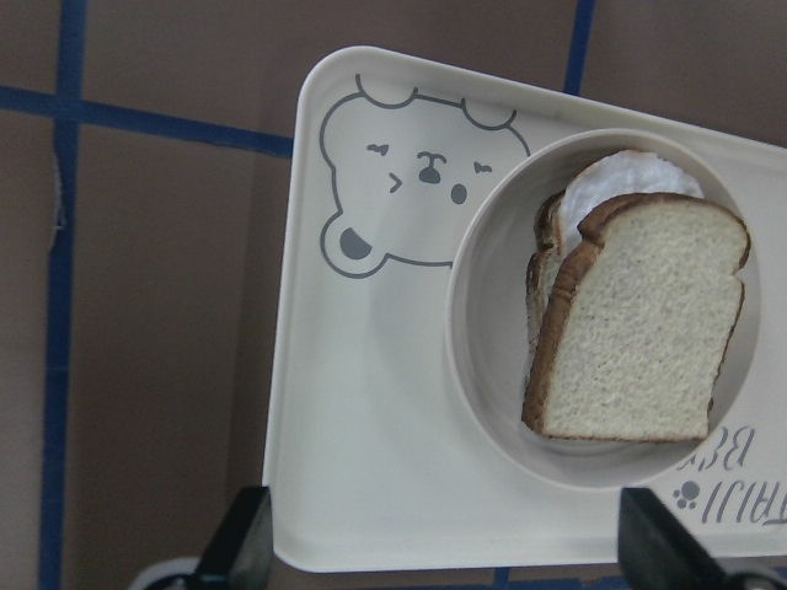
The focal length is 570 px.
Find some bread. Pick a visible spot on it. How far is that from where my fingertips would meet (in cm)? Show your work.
Where the fingertips would meet: pixel (441, 501), depth ≈ 16.0 cm
Bread: pixel (646, 300), depth ≈ 28.9 cm
Ahead = object depth - fingertip depth = 28.9 - 16.0 = 12.9 cm
Right of the fingertips ≈ 11.4 cm
Down from the fingertips ≈ -5.6 cm
Distance = sqrt(ahead^2 + right^2 + down^2) = sqrt(12.9^2 + 11.4^2 + (-5.6)^2) = 18.1 cm
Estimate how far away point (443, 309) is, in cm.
30.7
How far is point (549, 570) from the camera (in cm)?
34.6
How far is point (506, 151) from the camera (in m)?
0.31
